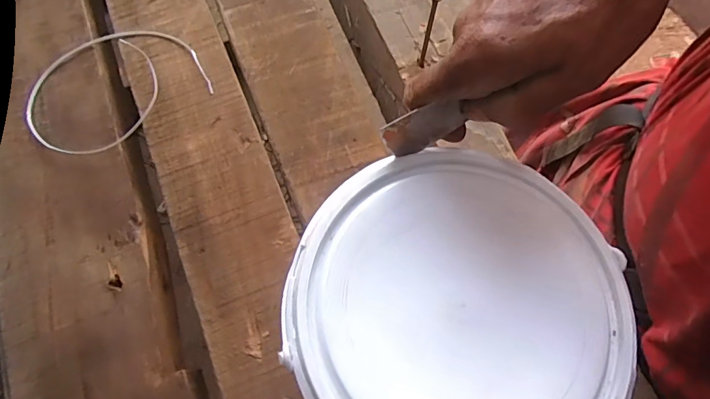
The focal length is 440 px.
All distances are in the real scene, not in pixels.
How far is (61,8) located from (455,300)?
0.554 metres

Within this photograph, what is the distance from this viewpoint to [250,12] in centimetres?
52.0

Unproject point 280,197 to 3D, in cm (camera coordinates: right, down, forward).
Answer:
(-7.4, -0.2, 44.3)

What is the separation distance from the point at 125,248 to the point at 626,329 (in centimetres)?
41.3

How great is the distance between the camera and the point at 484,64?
202mm

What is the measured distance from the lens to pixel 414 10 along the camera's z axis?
478 mm

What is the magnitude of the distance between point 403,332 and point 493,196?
0.094 meters

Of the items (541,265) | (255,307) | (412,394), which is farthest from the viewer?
(255,307)

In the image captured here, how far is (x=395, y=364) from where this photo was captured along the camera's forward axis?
0.720 ft

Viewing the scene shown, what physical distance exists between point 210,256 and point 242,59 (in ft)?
0.742

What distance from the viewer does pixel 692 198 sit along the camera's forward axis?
249 millimetres

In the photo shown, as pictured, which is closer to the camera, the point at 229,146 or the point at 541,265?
the point at 541,265

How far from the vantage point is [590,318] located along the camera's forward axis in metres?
0.236

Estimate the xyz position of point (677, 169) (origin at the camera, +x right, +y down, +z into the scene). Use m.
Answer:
(0.191, -0.018, 0.261)

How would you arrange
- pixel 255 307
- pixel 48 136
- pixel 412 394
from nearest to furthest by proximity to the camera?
pixel 412 394
pixel 255 307
pixel 48 136

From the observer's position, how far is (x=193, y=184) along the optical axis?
447 millimetres

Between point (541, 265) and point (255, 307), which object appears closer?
point (541, 265)

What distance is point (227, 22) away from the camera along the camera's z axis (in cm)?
51.2

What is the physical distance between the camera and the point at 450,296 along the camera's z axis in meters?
0.236

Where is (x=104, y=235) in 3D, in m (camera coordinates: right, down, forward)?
(-0.244, 0.035, 0.429)

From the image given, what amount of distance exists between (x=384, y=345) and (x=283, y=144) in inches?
11.38

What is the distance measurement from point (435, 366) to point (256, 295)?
0.236 meters

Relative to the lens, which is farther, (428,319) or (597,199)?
(597,199)
